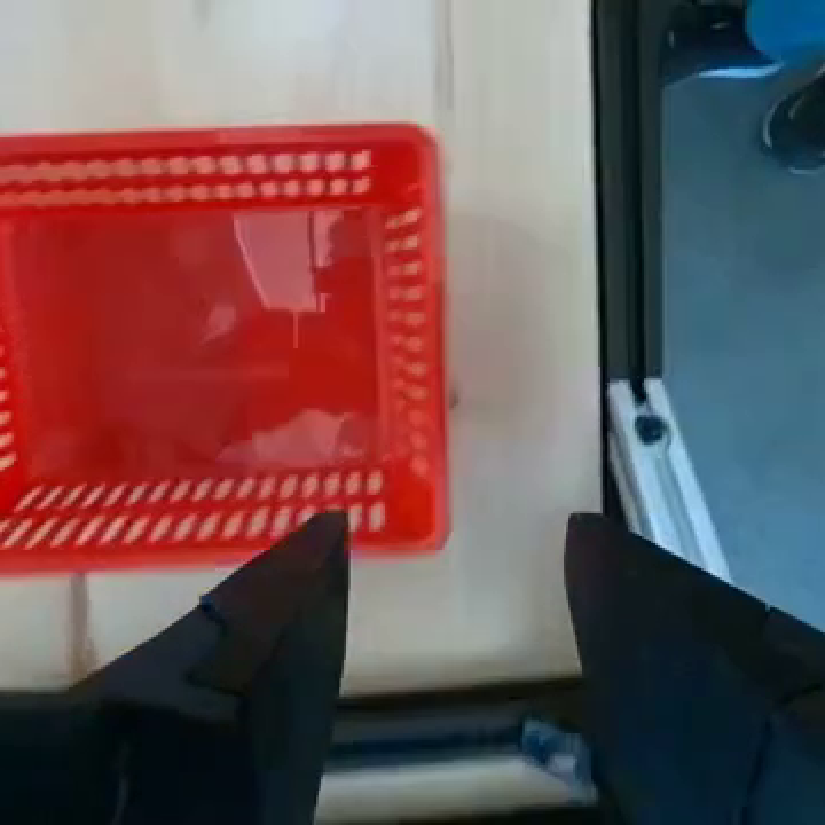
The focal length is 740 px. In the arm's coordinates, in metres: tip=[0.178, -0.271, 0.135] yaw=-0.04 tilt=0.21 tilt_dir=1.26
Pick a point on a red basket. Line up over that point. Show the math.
Red basket: at (147, 299)
Going straight down, the gripper lands at: (421, 432)
Offset right in the picture ≈ -0.088 m
Offset up in the picture ≈ 0.040 m
Picture right, in the arm's axes = (cos(yaw), sin(yaw)) = (cos(-0.04), sin(-0.04)) = (0.999, -0.040)
Picture up, in the arm's axes = (-sin(yaw), cos(yaw)) = (0.040, 0.999)
Move = offset right · picture right + offset up · picture up = -0.088 · (0.999, -0.040) + 0.040 · (0.040, 0.999) = (-0.086, 0.043) m
Target = tip + move = (0.178, -0.271) + (-0.086, 0.043) = (0.092, -0.228) m
Distance to move = √((-0.086)² + 0.043²) = 0.096 m
Lined up already (within 0.02 m)? 0.096 ≥ 0.02, so no
